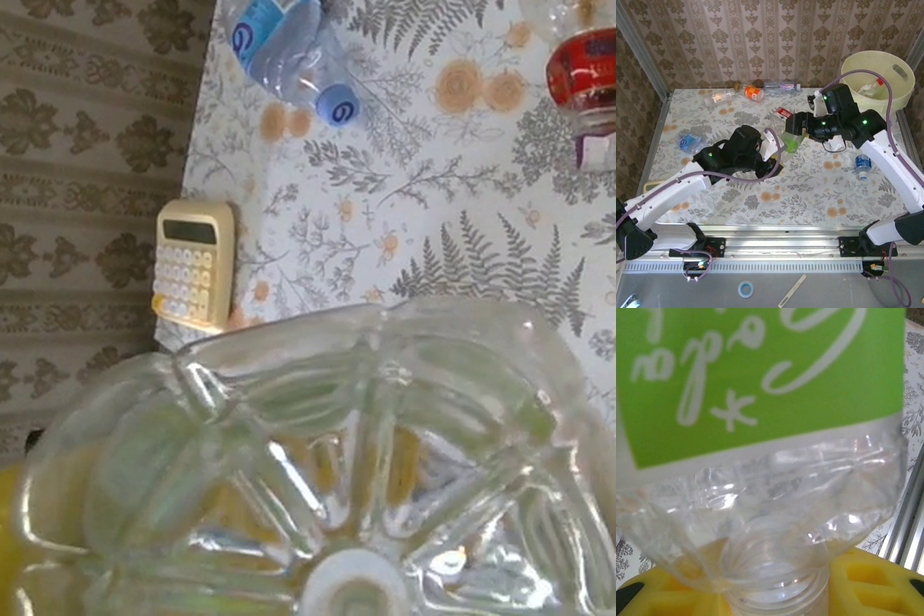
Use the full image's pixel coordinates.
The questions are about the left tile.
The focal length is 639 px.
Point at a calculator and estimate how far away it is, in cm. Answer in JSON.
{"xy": [197, 263], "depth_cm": 64.6}
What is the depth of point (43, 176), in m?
0.68
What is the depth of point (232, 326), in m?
0.64
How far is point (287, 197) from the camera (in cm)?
59.3
